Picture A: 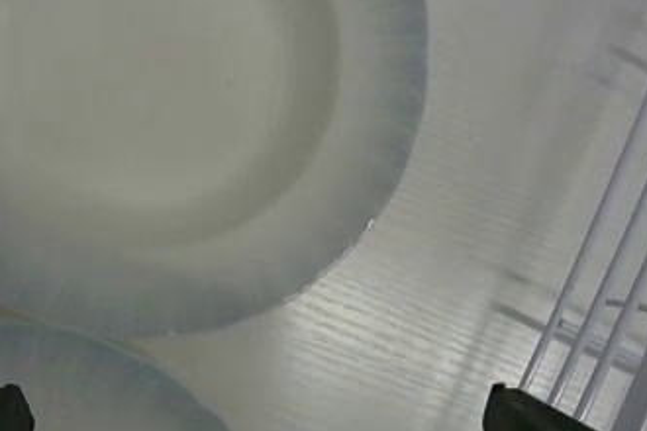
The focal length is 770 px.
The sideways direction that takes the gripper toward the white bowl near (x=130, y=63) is left.
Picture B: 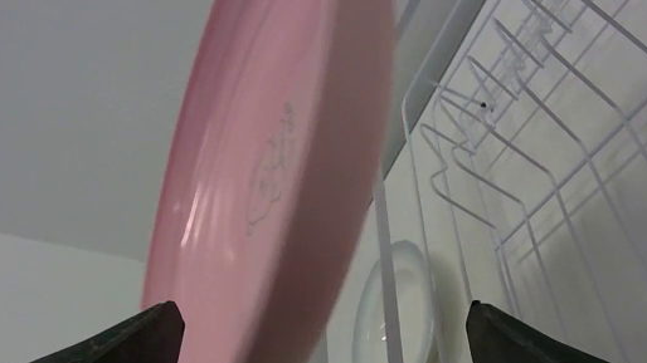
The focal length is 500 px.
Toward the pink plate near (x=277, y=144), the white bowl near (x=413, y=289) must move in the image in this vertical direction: up.
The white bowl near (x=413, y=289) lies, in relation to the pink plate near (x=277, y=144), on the right side of it in the image.
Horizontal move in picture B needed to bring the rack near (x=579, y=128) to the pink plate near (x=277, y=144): left.
